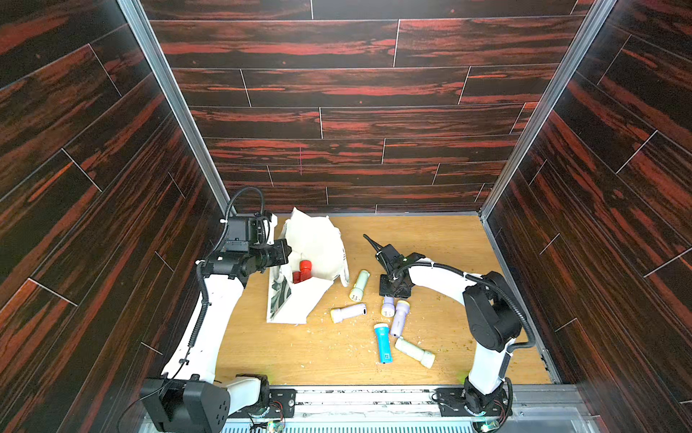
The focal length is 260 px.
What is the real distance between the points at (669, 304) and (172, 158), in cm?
132.2
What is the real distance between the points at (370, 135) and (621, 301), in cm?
82.7
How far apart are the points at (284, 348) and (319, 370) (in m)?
0.130
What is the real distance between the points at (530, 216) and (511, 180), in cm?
19.9
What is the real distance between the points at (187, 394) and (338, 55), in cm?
84.8
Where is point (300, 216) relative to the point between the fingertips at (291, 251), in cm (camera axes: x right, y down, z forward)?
1.4, -10.8, 6.8
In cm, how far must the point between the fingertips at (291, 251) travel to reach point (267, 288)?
23.0
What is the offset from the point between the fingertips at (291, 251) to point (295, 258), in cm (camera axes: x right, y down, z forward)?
-3.4, 3.9, 23.8
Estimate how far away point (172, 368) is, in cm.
39.5
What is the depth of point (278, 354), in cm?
84.3
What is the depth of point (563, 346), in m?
0.818
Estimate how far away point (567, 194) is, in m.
0.786
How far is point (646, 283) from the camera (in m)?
0.582
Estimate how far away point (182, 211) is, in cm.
90.2
